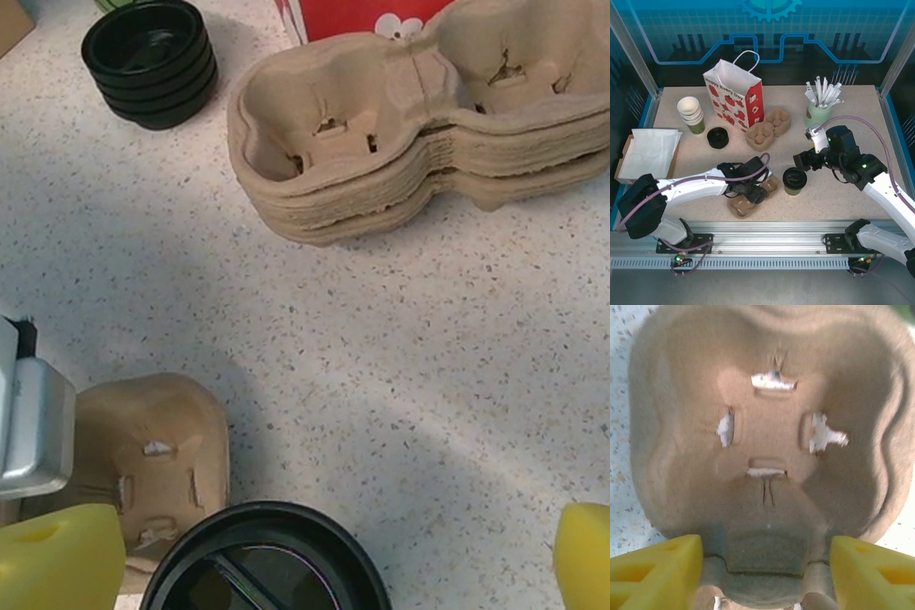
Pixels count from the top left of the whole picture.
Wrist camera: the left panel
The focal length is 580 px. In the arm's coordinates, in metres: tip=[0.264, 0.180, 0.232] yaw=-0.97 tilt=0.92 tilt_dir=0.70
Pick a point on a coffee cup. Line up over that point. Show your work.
Coffee cup: pixel (265, 593)
Spot straight below the gripper: (382, 568)
Error right in the image ≈ -0.038 m
Error up in the image ≈ -0.007 m
Image right, in the arm's axes = (cos(yaw), sin(yaw)) = (cos(-0.97), sin(-0.97)) = (0.565, -0.825)
Image up, in the arm's axes = (-sin(yaw), cos(yaw)) = (0.825, 0.565)
Move = error right * image right + error up * image up = -0.038 * (0.565, -0.825) + (-0.007) * (0.825, 0.565) = (-0.027, 0.027) m
Goal = tip + move = (0.264, 0.180) + (-0.027, 0.027) = (0.237, 0.207) m
Distance to move = sqrt((-0.027)^2 + 0.027^2) = 0.038 m
Lined up before the move (within 0.02 m)? 0.038 >= 0.02, so no
